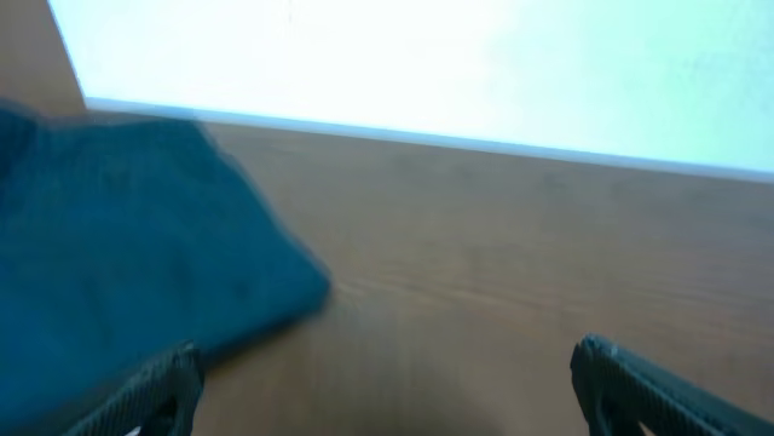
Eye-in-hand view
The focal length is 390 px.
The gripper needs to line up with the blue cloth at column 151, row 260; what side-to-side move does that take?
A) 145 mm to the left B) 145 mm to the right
A)

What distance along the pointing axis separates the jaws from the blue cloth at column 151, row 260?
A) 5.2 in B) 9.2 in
A)

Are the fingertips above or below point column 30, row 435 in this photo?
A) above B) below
A)

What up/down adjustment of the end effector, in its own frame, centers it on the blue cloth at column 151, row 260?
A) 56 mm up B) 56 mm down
B)

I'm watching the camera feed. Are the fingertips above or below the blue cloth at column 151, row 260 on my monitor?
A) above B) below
B)

